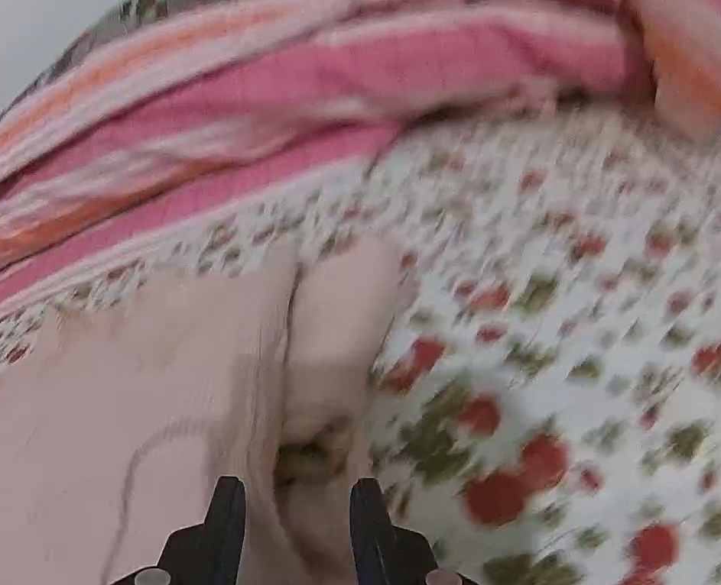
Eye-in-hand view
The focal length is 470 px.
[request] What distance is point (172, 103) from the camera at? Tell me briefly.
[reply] 44.7 cm from the camera.
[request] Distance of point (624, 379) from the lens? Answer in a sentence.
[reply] The camera is 17.2 cm from point (624, 379).
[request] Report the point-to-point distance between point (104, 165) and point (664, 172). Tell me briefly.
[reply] Roughly 55.5 cm in a straight line.
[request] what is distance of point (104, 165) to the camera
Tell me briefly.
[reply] Somewhere near 47.2 cm.
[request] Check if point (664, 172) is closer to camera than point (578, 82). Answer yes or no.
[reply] yes
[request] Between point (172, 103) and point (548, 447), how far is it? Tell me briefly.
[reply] approx 47.0 cm
